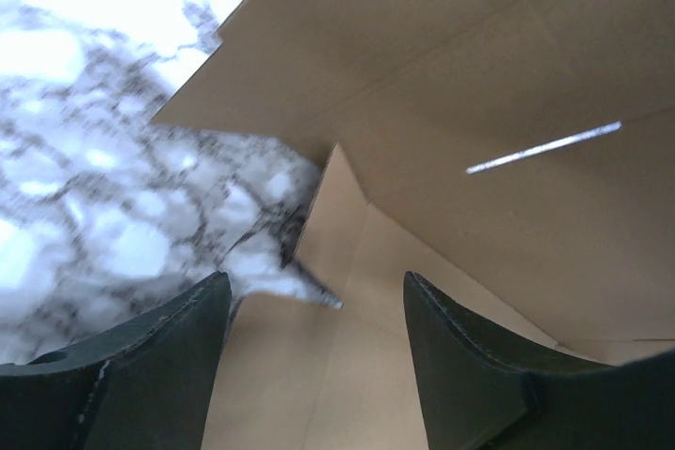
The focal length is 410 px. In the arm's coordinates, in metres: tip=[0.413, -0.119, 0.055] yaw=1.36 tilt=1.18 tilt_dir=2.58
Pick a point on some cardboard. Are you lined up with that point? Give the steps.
Cardboard: at (569, 239)
Where the gripper would land if lowered straight down: (260, 284)
Offset right in the image: about 0.138 m
Offset up in the image: about 0.024 m
Image right, in the arm's axes = (cos(yaw), sin(yaw)) = (cos(1.36), sin(1.36)) = (0.209, 0.978)
Image up, in the arm's axes = (-sin(yaw), cos(yaw)) = (-0.978, 0.209)
Move = offset right * image right + offset up * image up = 0.138 * (0.209, 0.978) + 0.024 * (-0.978, 0.209) = (0.005, 0.140) m
New position = tip + move = (0.413, -0.119) + (0.005, 0.140) = (0.418, 0.021) m
Distance to move = sqrt(0.005^2 + 0.140^2) = 0.140 m
Lined up (within 0.02 m)? 0.140 >= 0.02, so no
